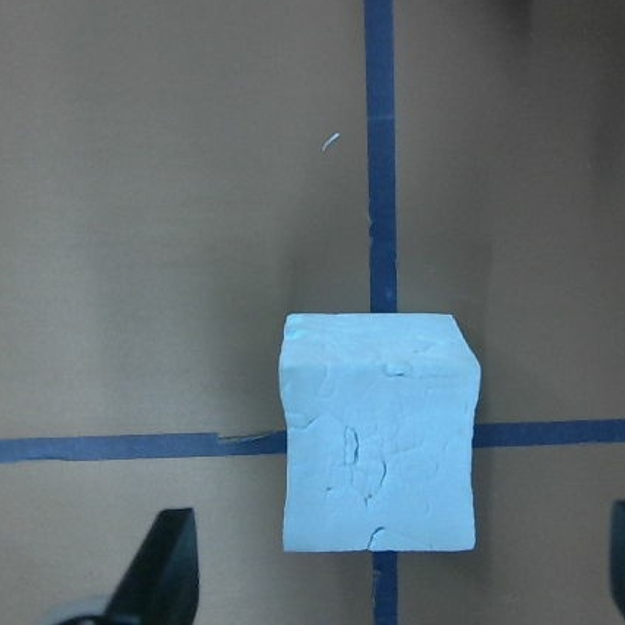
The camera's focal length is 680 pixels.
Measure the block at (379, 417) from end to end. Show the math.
Actual size ≈ 7.6 cm
Edges: (379, 313), (379, 549)
Apparent size = 549 − 313 = 236 px
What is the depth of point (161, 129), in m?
0.23
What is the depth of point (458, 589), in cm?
27.3
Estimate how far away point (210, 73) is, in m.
0.23
